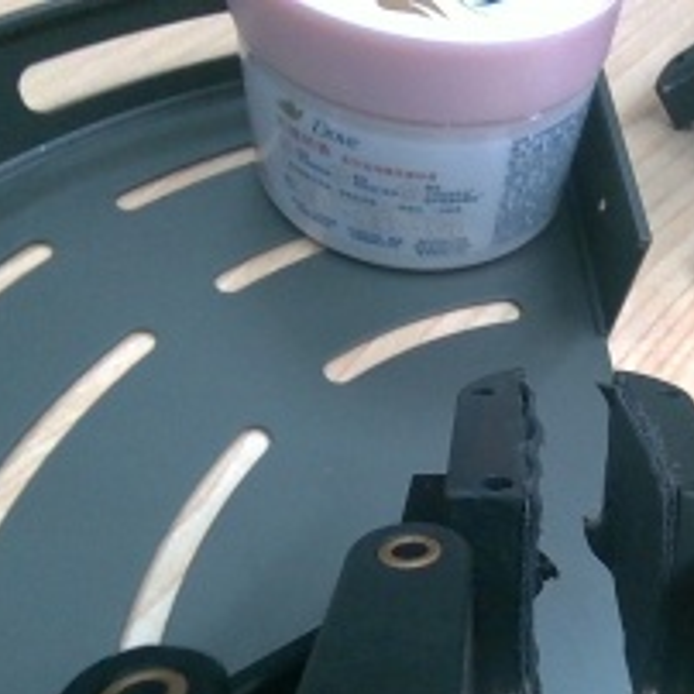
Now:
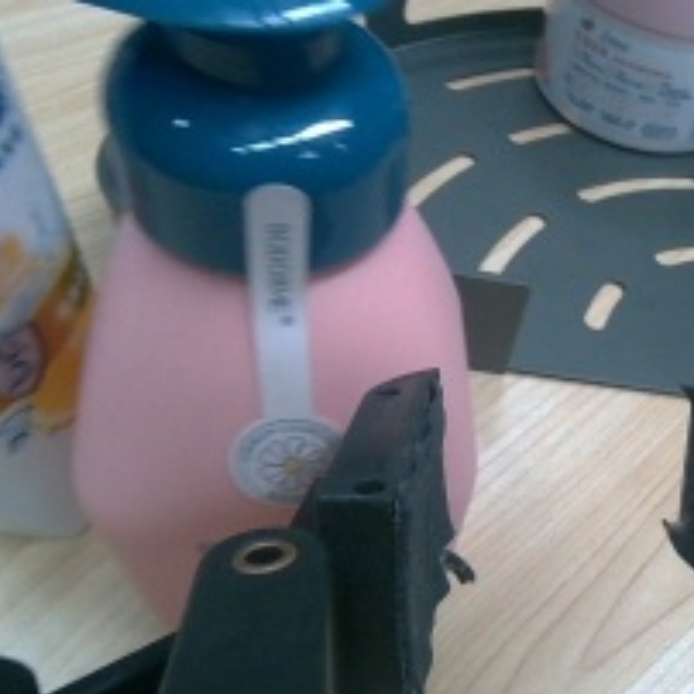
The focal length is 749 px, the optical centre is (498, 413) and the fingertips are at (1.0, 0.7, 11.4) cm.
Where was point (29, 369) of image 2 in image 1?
out of view
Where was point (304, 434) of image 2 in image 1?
out of view
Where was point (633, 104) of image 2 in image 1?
[392, 217]
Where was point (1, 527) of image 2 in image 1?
out of view
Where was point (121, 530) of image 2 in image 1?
out of view
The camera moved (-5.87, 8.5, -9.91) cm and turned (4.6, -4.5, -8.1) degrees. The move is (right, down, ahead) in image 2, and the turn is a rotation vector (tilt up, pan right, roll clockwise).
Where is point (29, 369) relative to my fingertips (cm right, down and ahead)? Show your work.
Match in image 1: out of view, so can't triangulate
Depth by eye ≈ 14.3 cm
Right of the camera ≈ -9.1 cm
Down from the camera ≈ -0.8 cm
Offset = (right, down, depth) - fingertips = (-9.1, -0.8, 14.3) - (1.0, 0.7, 11.4) = (-10.1, -1.5, 2.9) cm
Would the fingertips close on that exact spot? no
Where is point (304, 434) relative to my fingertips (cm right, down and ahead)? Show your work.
Match in image 1: out of view, so can't triangulate
Depth by eye ≈ 9.3 cm
Right of the camera = (x - centre x) * depth / focal length = (304 - 498) * 9.3 / 749 = -2.4 cm
Down from the camera = (y - centre y) * depth / focal length = (434 - 413) * 9.3 / 749 = 0.3 cm
Offset = (right, down, depth) - fingertips = (-2.4, 0.3, 9.3) - (1.0, 0.7, 11.4) = (-3.4, -0.4, -2.1) cm
Would the fingertips close on that exact spot? maybe
